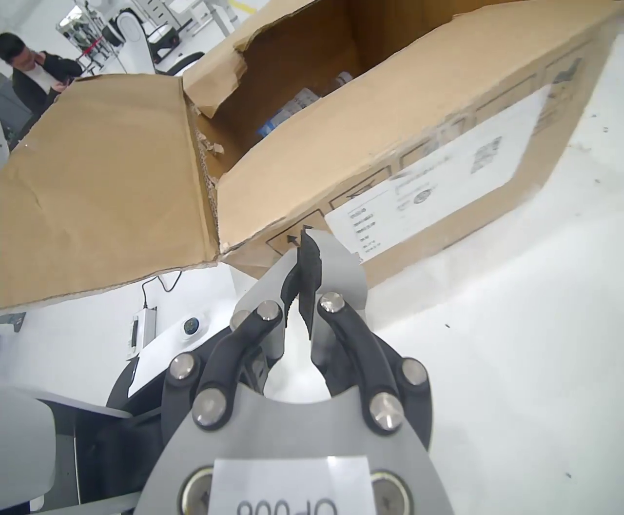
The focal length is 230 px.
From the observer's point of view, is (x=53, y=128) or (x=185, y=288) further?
(x=185, y=288)

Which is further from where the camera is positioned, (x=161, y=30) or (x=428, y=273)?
(x=161, y=30)

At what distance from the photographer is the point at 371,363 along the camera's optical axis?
0.219 ft

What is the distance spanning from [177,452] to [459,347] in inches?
8.49

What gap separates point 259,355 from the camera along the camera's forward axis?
0.080m

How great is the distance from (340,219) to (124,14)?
229.5cm

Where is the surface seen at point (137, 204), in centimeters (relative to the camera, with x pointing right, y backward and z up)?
(-9.5, -13.6, 2.7)

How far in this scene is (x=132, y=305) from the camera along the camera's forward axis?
4.520 feet

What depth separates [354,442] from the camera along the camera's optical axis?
0.173 feet

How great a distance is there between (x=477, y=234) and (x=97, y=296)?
210.6cm

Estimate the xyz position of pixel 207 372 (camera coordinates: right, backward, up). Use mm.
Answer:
(-26, -65, -34)

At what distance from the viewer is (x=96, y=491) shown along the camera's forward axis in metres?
0.473

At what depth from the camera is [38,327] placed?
1.780m

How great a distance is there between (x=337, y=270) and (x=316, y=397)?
0.184m

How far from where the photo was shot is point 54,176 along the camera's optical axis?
0.437 ft

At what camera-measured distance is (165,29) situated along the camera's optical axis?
309.8cm

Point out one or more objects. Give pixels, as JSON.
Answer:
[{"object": "white printed label", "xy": [438, 195]}, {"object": "bottle", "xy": [292, 105]}]

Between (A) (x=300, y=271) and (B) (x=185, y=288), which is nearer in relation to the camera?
(A) (x=300, y=271)
